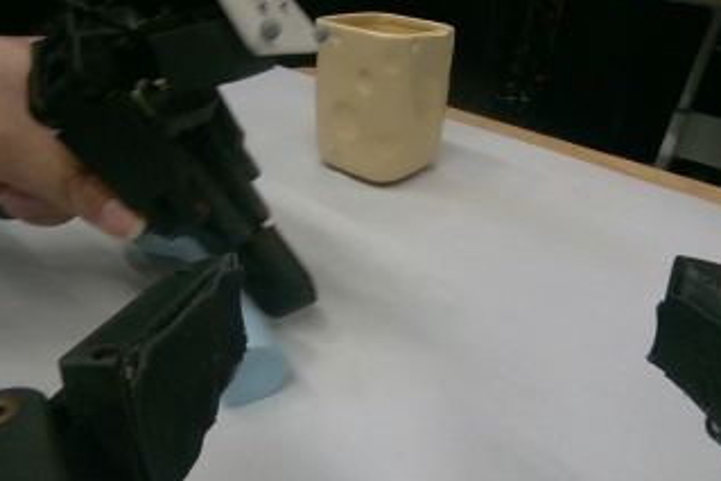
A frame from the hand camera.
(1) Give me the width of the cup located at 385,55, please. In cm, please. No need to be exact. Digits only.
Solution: 10
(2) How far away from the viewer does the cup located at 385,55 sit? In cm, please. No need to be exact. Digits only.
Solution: 32
